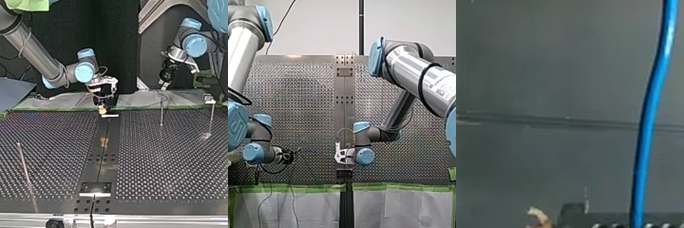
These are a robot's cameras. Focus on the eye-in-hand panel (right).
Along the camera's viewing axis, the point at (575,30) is 8.8 inches out.
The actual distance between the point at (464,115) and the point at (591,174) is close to 2.2 inches.
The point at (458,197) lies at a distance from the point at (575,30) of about 3.4 inches.
